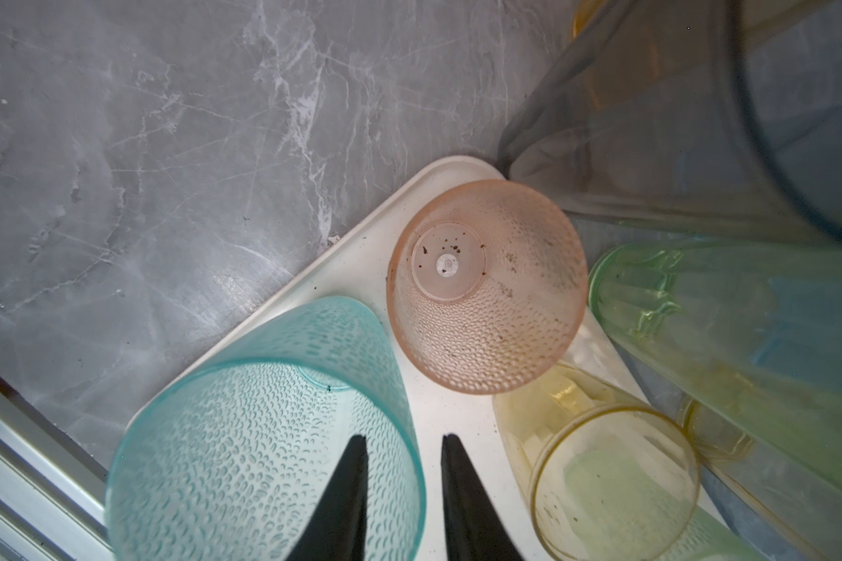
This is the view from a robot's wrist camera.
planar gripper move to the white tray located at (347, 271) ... 35 millimetres to the left and 3 millimetres up
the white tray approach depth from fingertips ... 106 millimetres
